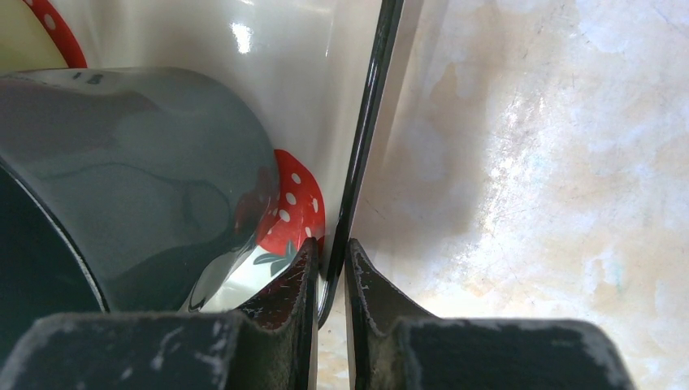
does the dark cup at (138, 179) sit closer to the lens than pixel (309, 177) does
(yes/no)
yes
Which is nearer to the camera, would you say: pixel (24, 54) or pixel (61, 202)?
pixel (61, 202)
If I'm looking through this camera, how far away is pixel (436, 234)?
5.6 in
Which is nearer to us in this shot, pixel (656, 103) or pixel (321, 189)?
pixel (656, 103)
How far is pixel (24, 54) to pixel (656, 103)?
9.0 in
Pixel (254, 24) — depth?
5.0 in
